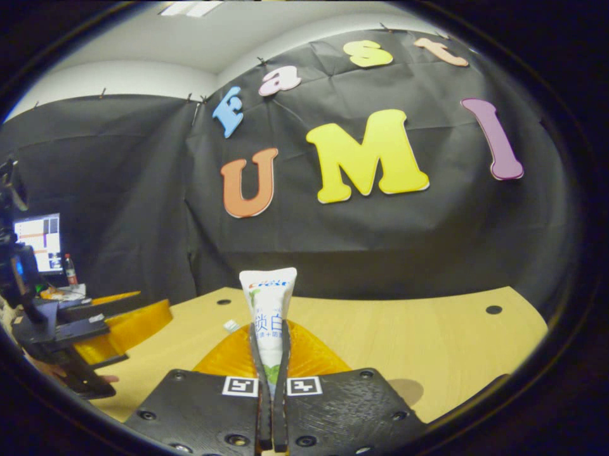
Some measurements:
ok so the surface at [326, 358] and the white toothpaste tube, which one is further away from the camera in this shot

white toothpaste tube

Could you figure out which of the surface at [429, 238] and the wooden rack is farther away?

Not in frame.

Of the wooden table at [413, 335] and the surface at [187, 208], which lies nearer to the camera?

wooden table at [413, 335]

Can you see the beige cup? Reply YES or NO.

NO.

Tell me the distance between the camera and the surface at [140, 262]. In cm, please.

80.0

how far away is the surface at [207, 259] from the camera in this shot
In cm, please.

98.8

